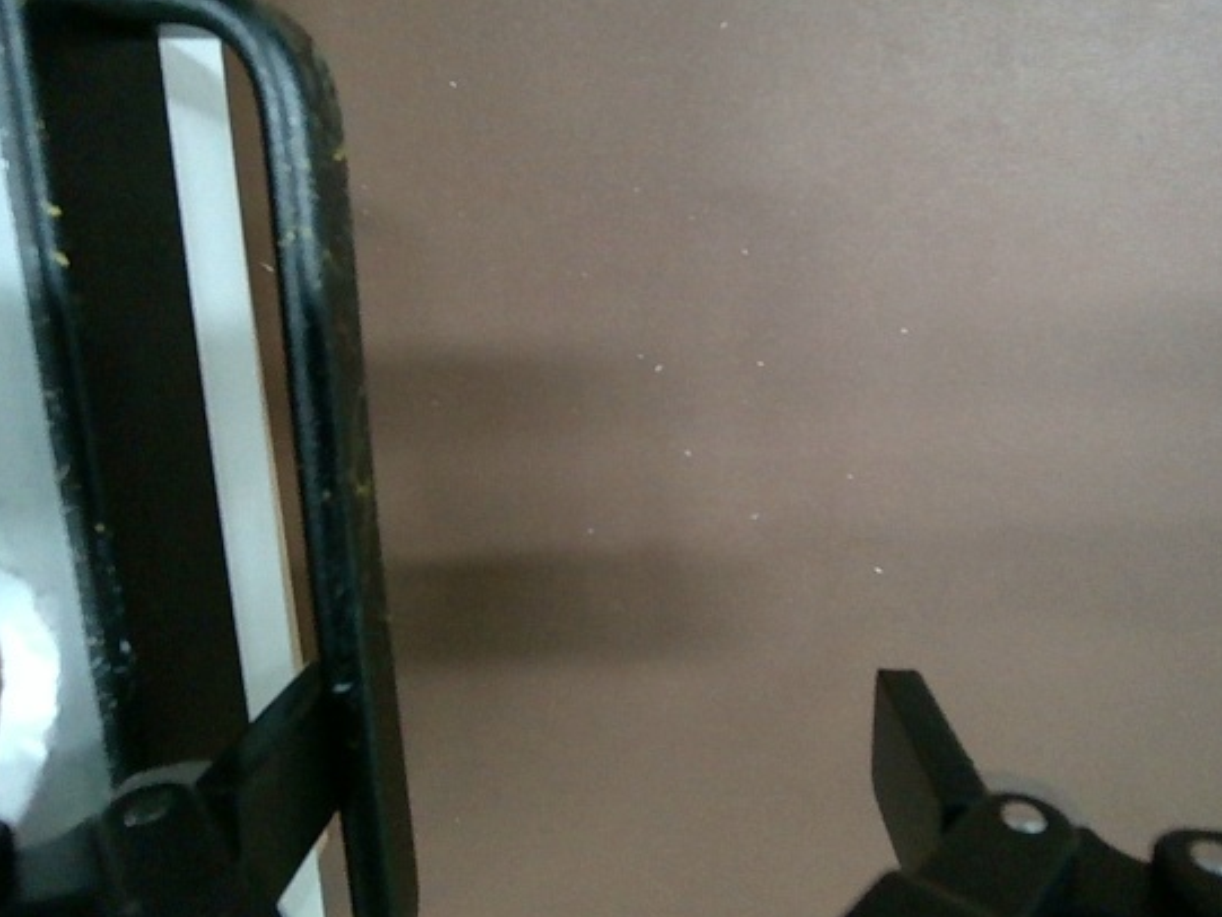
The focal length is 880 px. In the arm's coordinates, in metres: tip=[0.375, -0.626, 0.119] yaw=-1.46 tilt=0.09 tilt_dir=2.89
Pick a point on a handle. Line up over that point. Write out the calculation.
Handle: at (308, 403)
Where the gripper would land: (654, 510)
Error right in the picture ≈ -0.040 m
Error up in the picture ≈ 0.067 m
Picture right, in the arm's axes = (cos(yaw), sin(yaw)) = (cos(-1.46), sin(-1.46)) = (0.111, -0.994)
Picture up, in the arm's axes = (-sin(yaw), cos(yaw)) = (0.994, 0.111)
Move = error right × picture right + error up × picture up = -0.040 × (0.111, -0.994) + 0.067 × (0.994, 0.111) = (0.062, 0.047) m
Target = tip + move = (0.375, -0.626) + (0.062, 0.047) = (0.437, -0.579) m
Distance to move = √(0.062² + 0.047²) = 0.078 m
Lined up before moving (within 0.02 m)? 0.078 ≥ 0.02, so no
